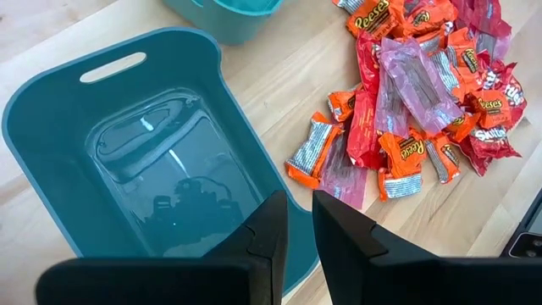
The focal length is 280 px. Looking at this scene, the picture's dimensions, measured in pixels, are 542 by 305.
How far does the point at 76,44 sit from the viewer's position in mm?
244

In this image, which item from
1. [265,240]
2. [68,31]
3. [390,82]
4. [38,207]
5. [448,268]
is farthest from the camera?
[390,82]

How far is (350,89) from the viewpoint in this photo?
0.318 m

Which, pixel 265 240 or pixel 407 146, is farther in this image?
pixel 407 146

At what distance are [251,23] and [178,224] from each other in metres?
0.188

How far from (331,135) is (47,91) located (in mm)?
233

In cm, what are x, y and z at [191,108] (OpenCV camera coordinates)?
(-7.8, -4.4, 26.4)

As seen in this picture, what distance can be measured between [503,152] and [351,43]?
0.242 m

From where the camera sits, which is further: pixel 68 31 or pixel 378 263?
pixel 68 31

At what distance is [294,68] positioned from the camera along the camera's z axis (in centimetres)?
30.5

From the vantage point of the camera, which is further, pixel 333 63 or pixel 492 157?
pixel 492 157

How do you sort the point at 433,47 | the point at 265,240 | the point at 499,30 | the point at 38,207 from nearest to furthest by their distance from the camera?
the point at 265,240
the point at 38,207
the point at 433,47
the point at 499,30

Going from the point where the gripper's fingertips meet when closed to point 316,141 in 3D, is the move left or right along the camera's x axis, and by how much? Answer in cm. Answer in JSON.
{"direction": "right", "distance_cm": 3.4}

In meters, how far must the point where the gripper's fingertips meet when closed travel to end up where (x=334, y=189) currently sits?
0.195

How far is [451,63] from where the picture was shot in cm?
34.3

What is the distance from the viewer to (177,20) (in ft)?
0.895

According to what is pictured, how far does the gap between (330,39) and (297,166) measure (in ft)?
0.525

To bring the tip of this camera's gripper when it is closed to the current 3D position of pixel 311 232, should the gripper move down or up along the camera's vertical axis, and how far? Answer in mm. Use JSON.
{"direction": "down", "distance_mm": 43}

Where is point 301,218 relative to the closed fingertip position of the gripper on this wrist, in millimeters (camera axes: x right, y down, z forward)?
(13, 33, 118)

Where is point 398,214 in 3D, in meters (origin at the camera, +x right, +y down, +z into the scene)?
(0.147, 0.070, 0.322)

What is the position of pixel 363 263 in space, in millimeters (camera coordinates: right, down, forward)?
(20, 24, 60)

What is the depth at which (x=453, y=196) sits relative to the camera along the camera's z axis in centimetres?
34.9

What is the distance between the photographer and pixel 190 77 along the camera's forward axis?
0.246 metres

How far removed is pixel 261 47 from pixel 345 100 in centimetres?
10.7

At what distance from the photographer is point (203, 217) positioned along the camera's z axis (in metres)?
0.257

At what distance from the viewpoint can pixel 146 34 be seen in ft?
0.610

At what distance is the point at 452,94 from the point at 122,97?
358 millimetres
